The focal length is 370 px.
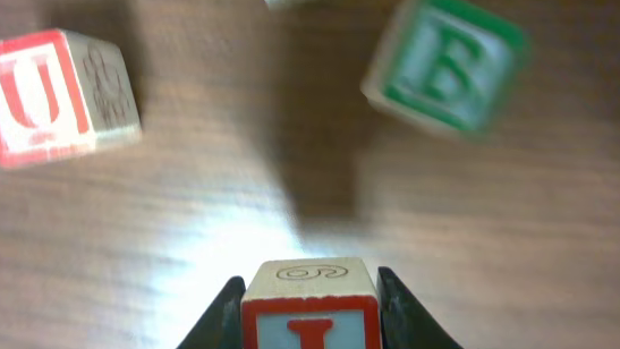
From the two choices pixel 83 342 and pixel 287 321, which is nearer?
pixel 287 321

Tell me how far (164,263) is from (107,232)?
0.03m

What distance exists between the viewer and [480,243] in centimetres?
13.9

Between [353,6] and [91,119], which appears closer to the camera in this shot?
[91,119]

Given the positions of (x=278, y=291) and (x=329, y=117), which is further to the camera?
(x=329, y=117)

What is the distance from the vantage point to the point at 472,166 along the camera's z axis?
0.437 ft

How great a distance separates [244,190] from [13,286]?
4.03 inches

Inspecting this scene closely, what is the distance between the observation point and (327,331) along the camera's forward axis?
0.08 meters

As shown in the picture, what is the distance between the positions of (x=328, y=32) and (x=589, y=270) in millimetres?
132

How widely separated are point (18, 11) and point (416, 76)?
13.5 cm

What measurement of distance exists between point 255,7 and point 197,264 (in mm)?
96

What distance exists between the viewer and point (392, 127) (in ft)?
0.43

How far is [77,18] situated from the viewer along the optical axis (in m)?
0.12

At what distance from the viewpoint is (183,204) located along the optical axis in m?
0.14

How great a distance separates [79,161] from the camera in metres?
0.13

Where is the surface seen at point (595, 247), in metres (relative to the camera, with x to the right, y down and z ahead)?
(0.107, 0.027, 0.139)

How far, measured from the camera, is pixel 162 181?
13.5 centimetres

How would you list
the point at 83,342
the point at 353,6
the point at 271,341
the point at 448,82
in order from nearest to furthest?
the point at 271,341, the point at 448,82, the point at 353,6, the point at 83,342

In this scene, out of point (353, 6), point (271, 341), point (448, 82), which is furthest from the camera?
point (353, 6)

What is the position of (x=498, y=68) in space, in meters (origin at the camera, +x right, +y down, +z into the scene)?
(0.050, -0.028, 0.097)

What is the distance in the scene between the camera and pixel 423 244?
139 millimetres

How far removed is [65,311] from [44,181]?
53 mm

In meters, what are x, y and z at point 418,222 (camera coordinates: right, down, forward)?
(0.040, 0.018, 0.138)
